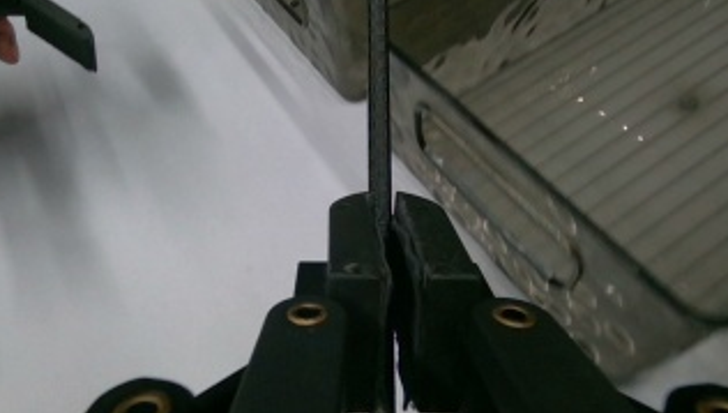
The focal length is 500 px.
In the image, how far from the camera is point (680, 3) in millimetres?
287

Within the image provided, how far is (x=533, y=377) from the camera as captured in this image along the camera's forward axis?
0.058 meters

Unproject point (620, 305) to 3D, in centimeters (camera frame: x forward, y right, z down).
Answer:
(14.9, 7.4, 2.8)

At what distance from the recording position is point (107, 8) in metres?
0.357

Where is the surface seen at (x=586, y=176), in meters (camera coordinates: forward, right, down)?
(0.237, 0.102, -0.014)

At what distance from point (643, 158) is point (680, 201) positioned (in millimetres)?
26

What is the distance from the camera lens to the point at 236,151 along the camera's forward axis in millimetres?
270

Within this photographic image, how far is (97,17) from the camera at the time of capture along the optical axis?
1.157 feet

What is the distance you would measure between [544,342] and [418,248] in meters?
0.024

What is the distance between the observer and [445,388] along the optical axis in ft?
0.250

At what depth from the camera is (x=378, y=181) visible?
10.1 cm

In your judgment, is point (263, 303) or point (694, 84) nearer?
point (263, 303)

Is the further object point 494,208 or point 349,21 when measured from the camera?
point 349,21

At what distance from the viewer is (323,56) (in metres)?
0.266

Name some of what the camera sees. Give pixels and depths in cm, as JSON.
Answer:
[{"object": "thin black chopstick", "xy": [378, 58], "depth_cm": 11.3}]

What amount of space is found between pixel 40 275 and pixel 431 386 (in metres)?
0.243

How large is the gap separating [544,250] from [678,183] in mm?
101

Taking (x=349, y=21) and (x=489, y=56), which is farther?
(x=489, y=56)
